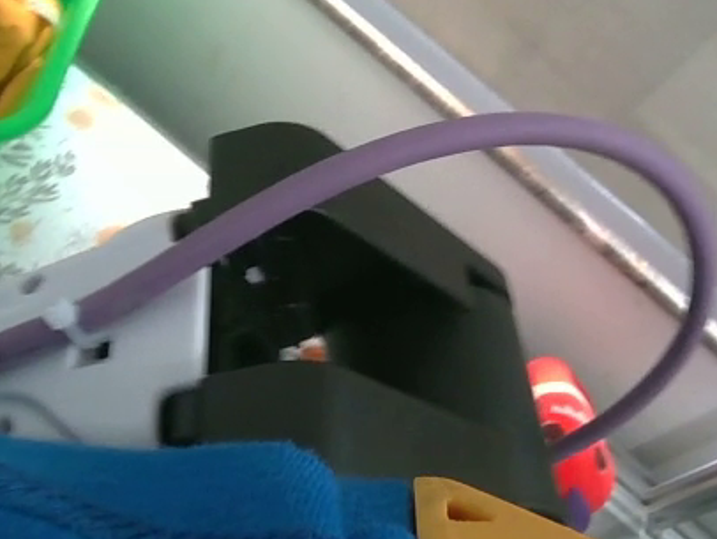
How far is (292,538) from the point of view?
0.249 feet

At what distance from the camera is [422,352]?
0.180m

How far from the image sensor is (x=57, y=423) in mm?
137

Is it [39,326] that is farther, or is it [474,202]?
[474,202]

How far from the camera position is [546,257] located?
0.702m

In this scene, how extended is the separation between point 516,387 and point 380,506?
0.355 ft

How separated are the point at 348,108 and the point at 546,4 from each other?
24.0 cm

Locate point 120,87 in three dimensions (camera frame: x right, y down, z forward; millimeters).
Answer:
(-284, -218, 843)

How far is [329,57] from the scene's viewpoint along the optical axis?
0.700m

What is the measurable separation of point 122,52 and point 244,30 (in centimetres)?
17.7

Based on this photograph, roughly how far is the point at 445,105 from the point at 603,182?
0.166m

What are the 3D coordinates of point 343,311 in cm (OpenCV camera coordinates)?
(-0.4, 1.1, 18.4)

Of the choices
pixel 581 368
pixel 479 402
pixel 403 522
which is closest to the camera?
pixel 403 522

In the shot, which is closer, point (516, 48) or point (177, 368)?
point (177, 368)

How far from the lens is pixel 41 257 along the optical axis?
549 millimetres

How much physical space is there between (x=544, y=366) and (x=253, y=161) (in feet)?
1.890

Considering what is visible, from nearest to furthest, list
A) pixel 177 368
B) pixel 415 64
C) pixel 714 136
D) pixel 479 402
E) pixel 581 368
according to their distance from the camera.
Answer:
1. pixel 177 368
2. pixel 479 402
3. pixel 714 136
4. pixel 415 64
5. pixel 581 368

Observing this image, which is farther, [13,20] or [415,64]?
[415,64]

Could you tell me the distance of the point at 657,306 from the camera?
2.232 feet

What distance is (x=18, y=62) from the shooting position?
1.890 ft

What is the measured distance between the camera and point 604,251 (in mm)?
672

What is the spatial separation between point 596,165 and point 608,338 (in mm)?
208

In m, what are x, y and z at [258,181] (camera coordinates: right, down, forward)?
(-0.021, -0.019, 0.151)
